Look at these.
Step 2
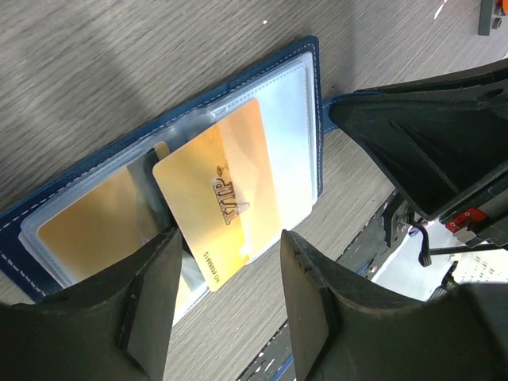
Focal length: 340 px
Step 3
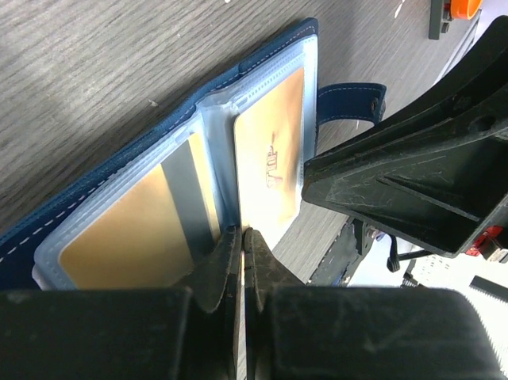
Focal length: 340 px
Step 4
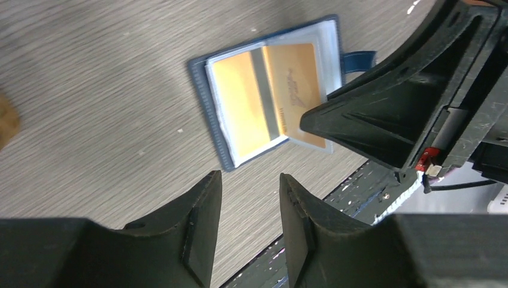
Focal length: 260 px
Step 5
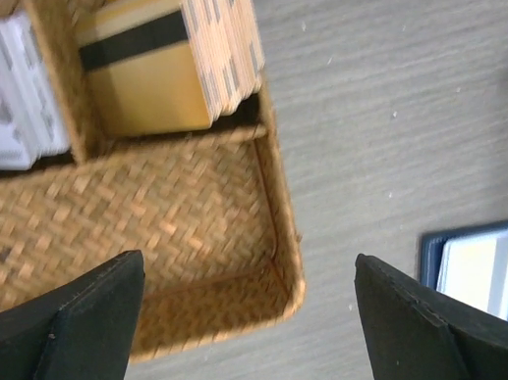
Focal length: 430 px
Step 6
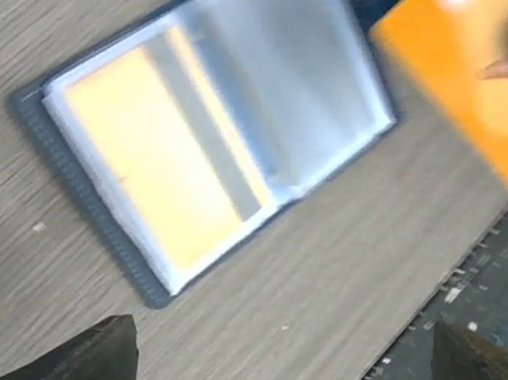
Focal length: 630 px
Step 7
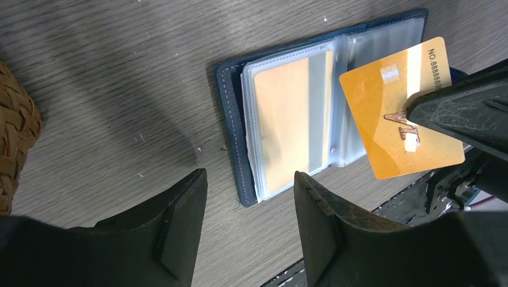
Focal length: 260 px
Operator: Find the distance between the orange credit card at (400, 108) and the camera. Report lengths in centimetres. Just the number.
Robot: 15.4
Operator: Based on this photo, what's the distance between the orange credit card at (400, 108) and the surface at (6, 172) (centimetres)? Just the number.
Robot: 17.9
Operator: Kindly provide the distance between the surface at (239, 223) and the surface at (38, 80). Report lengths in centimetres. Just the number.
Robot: 14.8
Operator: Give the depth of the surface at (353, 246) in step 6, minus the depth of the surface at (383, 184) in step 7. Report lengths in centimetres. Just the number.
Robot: 5.4
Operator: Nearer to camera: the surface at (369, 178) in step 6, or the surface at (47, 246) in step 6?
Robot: surface at (47, 246) in step 6
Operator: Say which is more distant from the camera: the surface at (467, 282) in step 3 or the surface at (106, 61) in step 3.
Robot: surface at (467, 282) in step 3
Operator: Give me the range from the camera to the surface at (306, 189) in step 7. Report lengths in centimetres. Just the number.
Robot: 11.3
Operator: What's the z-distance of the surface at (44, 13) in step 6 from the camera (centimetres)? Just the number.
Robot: 24.6
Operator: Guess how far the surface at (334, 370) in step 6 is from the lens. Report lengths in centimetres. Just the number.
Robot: 32.5
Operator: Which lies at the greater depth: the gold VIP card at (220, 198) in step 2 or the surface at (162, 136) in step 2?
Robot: gold VIP card at (220, 198) in step 2
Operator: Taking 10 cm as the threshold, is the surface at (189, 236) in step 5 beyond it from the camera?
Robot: Yes.
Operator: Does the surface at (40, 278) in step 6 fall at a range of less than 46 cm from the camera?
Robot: Yes.
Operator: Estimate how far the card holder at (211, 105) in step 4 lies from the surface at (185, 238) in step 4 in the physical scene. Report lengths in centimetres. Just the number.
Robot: 15.9
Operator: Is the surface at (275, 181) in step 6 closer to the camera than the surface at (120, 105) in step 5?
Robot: No.
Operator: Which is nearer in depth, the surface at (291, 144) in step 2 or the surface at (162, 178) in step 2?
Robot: surface at (162, 178) in step 2
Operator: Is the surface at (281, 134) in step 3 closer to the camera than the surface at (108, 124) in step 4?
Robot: Yes.
